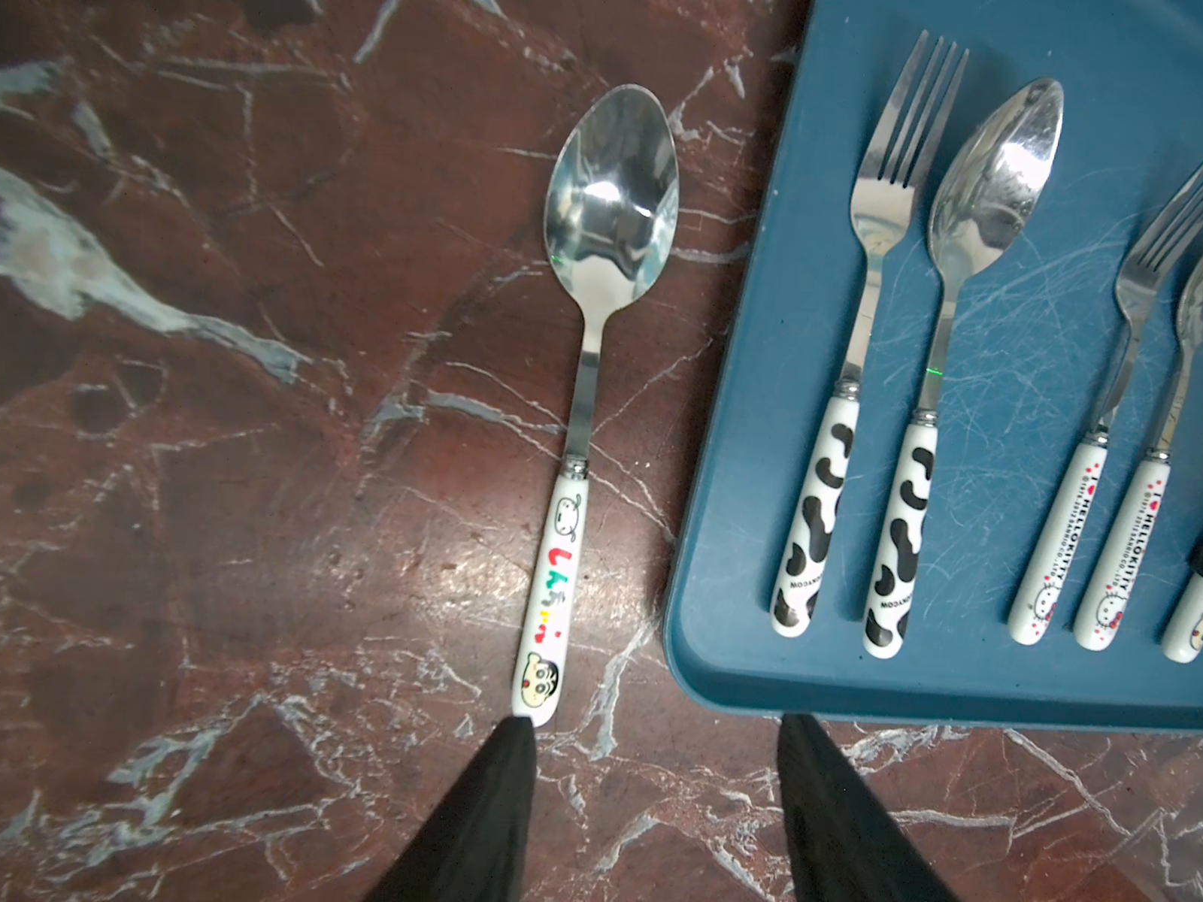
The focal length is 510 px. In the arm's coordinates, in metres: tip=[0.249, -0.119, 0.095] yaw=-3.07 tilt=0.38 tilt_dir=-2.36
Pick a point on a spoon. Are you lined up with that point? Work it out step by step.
Spoon: at (590, 392)
Going straight down, the gripper lands at: (585, 553)
Gap right in the picture ≈ 0.003 m
Gap up in the picture ≈ 0.052 m
Picture right, in the arm's axes = (cos(yaw), sin(yaw)) = (cos(-3.07), sin(-3.07)) = (-0.997, -0.072)
Picture up, in the arm's axes = (-sin(yaw), cos(yaw)) = (0.072, -0.997)
Move = gap right × picture right + gap up × picture up = 0.003 × (-0.997, -0.072) + 0.052 × (0.072, -0.997) = (0.001, -0.052) m
Goal = tip + move = (0.249, -0.119) + (0.001, -0.052) = (0.250, -0.171) m
Distance to move = √(0.001² + (-0.052)²) = 0.052 m
Lined up (within 0.02 m)? 0.052 ≥ 0.02, so no
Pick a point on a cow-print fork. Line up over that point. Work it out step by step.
Cow-print fork: at (865, 313)
Going straight down, the gripper lands at: (585, 553)
Gap right in the picture ≈ 0.092 m
Gap up in the picture ≈ 0.074 m
Picture right, in the arm's axes = (cos(yaw), sin(yaw)) = (cos(-3.07), sin(-3.07)) = (-0.997, -0.072)
Picture up, in the arm's axes = (-sin(yaw), cos(yaw)) = (0.072, -0.997)
Move = gap right × picture right + gap up × picture up = 0.092 × (-0.997, -0.072) + 0.074 × (0.072, -0.997) = (-0.086, -0.080) m
Goal = tip + move = (0.249, -0.119) + (-0.086, -0.080) = (0.163, -0.199) m
Distance to move = √((-0.086)² + (-0.080)²) = 0.117 m
Lined up before the move (within 0.02 m)? 0.117 ≥ 0.02, so no
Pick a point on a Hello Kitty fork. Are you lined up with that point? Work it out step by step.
Hello Kitty fork: at (1113, 407)
Going straight down, the gripper lands at: (585, 553)
Gap right in the picture ≈ 0.212 m
Gap up in the picture ≈ 0.039 m
Picture right, in the arm's axes = (cos(yaw), sin(yaw)) = (cos(-3.07), sin(-3.07)) = (-0.997, -0.072)
Picture up, in the arm's axes = (-sin(yaw), cos(yaw)) = (0.072, -0.997)
Move = gap right × picture right + gap up × picture up = 0.212 × (-0.997, -0.072) + 0.039 × (0.072, -0.997) = (-0.209, -0.054) m
Goal = tip + move = (0.249, -0.119) + (-0.209, -0.054) = (0.040, -0.173) m
Distance to move = √((-0.209)² + (-0.054)²) = 0.216 m
Lined up (within 0.02 m)? 0.216 ≥ 0.02, so no
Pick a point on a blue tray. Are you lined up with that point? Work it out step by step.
Blue tray: at (1030, 685)
Going straight down, the gripper lands at: (585, 553)
Gap right in the picture ≈ 0.207 m
Gap up in the picture ≈ -0.087 m
Picture right, in the arm's axes = (cos(yaw), sin(yaw)) = (cos(-3.07), sin(-3.07)) = (-0.997, -0.072)
Picture up, in the arm's axes = (-sin(yaw), cos(yaw)) = (0.072, -0.997)
Move = gap right × picture right + gap up × picture up = 0.207 × (-0.997, -0.072) + (-0.087) × (0.072, -0.997) = (-0.213, 0.072) m
Goal = tip + move = (0.249, -0.119) + (-0.213, 0.072) = (0.036, -0.047) m
Distance to move = √((-0.213)² + 0.072²) = 0.225 m
Lined up (within 0.02 m)? 0.225 ≥ 0.02, so no
